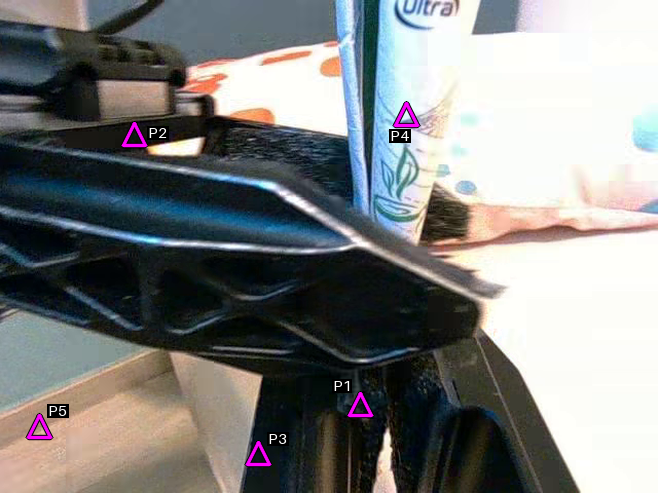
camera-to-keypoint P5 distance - 38.0 inches
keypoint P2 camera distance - 4.1 inches
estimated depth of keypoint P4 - 2.3 inches
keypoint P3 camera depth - 2.4 inches
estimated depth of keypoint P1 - 2.5 inches
